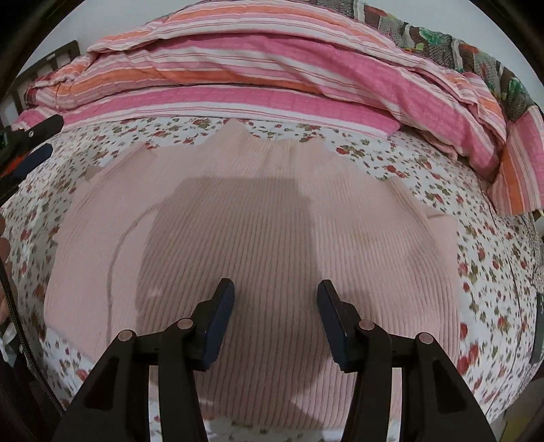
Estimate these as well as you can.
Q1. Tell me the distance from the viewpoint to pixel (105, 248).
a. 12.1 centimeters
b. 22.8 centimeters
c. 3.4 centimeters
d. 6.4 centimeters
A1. a

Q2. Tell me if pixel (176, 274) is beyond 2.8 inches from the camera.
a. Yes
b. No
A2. a

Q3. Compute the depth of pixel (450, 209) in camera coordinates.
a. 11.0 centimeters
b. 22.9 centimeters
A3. b

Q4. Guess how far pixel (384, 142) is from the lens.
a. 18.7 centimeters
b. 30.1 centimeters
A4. b

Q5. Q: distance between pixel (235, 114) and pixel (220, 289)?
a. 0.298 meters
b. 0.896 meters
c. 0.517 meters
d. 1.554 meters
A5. a

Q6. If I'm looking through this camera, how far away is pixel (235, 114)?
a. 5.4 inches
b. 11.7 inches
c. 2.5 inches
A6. b

